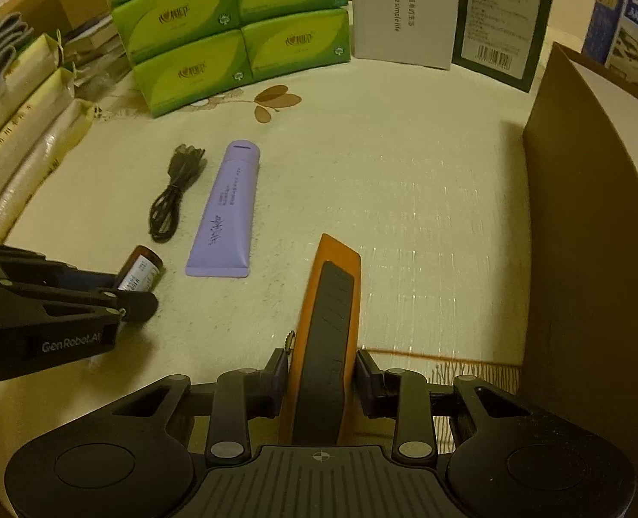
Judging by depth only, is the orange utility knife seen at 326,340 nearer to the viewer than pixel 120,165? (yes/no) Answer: yes
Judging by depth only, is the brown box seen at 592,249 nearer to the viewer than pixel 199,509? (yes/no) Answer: no
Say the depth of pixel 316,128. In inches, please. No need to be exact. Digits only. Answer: 11
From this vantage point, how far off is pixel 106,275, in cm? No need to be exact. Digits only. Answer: 18
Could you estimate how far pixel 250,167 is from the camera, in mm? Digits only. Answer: 230
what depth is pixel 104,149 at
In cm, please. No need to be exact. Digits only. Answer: 32
